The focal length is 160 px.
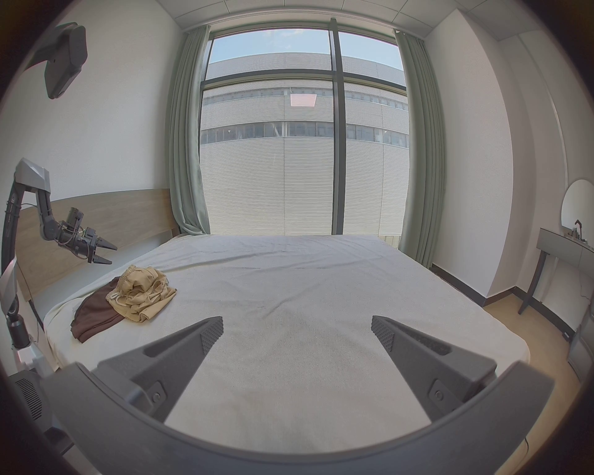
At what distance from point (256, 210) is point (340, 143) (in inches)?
40.01

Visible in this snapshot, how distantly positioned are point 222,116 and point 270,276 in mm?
1623

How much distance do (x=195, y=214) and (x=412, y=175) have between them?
2132 mm

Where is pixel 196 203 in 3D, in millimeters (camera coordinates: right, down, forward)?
(-961, -323, 1361)

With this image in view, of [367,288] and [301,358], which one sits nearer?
[301,358]

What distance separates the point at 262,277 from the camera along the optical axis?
2.376ft

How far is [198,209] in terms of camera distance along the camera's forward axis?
1.38m

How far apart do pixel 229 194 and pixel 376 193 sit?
1454mm

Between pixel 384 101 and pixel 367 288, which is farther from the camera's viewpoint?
pixel 384 101

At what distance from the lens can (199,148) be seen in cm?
132.4

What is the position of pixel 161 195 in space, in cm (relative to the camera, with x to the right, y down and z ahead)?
(-123.9, -38.2, 116.7)

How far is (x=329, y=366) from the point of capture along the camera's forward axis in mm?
308

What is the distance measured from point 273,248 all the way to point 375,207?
3.571ft

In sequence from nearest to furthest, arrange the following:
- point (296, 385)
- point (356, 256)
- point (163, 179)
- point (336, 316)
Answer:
point (296, 385) < point (336, 316) < point (356, 256) < point (163, 179)

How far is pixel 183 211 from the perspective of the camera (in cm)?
132.6

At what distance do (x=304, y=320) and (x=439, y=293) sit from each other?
1.954ft

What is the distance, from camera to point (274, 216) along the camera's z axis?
1.57 m

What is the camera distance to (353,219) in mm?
1513

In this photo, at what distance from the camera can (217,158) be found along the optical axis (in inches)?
54.59

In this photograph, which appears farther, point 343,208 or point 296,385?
point 343,208

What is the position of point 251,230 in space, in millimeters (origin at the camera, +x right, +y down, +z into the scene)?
(-470, -77, 1596)

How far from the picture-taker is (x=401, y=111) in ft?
4.02

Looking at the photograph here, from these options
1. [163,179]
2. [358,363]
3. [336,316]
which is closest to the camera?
[358,363]
